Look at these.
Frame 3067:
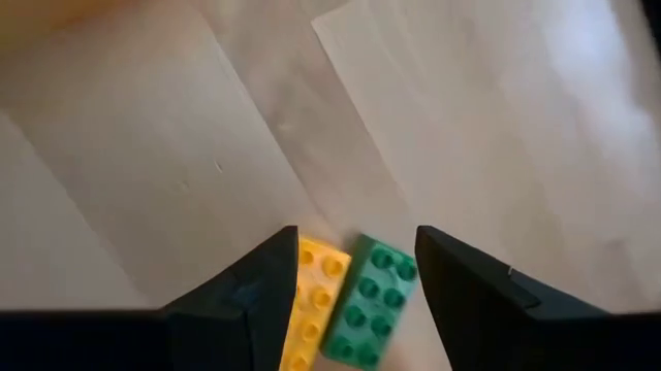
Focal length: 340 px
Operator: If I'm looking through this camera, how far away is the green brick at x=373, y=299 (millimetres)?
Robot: 169mm
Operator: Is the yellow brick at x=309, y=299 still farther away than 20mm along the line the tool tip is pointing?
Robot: Yes
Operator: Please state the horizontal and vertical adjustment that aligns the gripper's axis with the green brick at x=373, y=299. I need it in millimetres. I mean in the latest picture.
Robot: Right: 12mm, down: 58mm
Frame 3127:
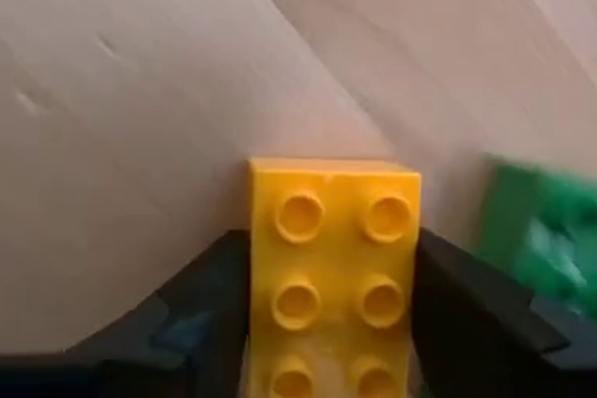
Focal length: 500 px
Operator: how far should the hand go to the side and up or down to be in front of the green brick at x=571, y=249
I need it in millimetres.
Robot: Right: 47mm, up: 6mm
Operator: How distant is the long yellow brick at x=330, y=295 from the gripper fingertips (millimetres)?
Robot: 17mm
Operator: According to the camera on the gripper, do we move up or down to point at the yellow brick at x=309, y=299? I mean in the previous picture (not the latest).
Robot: Down
